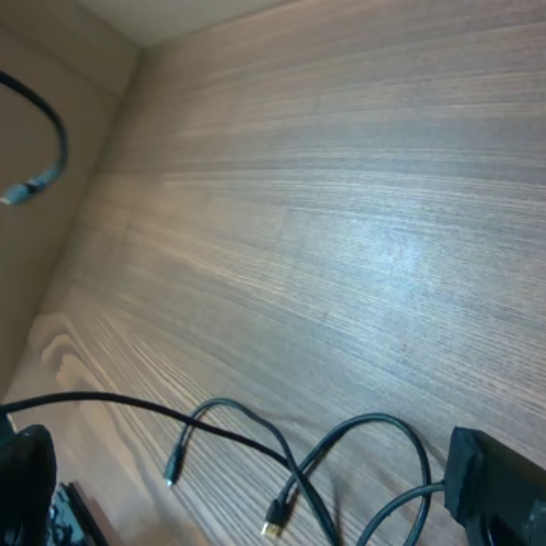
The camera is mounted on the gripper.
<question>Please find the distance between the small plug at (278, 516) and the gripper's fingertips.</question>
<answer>Roughly 0.368 m.</answer>
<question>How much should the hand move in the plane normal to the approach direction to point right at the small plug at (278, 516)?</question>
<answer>Right: 0.016 m; down: 0.292 m.</answer>
